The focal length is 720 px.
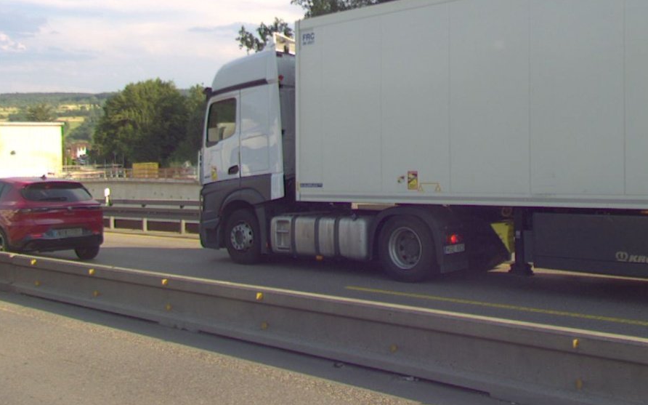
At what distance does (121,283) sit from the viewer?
27.2 feet

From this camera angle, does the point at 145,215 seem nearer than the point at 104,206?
No

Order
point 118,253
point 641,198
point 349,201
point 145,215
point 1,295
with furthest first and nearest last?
point 145,215
point 118,253
point 349,201
point 1,295
point 641,198

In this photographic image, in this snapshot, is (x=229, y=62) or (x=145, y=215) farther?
(x=145, y=215)

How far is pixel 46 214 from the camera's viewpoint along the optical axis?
495 inches

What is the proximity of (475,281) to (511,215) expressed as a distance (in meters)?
1.75

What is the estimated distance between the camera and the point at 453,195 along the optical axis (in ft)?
32.3

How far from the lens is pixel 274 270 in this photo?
12191mm

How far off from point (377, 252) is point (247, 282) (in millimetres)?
1990

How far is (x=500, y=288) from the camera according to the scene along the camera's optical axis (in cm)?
953

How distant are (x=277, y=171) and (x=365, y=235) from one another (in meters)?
2.14

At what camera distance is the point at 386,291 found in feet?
31.8

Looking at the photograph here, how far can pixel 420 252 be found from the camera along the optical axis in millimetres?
10443

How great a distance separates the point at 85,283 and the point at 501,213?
6.28 meters

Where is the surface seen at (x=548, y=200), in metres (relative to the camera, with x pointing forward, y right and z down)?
(8.81, 2.77, -0.03)

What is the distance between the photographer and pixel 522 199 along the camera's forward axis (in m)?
9.04

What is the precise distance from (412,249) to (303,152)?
8.08 ft

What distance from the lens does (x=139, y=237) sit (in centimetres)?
2025

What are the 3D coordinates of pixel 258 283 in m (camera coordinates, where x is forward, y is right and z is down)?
(10.70, -0.95, 1.15)

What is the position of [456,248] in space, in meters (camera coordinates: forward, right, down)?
(10.15, 1.88, 0.63)

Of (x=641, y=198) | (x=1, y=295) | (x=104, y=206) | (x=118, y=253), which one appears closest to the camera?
(x=641, y=198)

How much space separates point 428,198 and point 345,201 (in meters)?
1.56

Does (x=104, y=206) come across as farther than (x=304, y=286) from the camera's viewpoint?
Yes
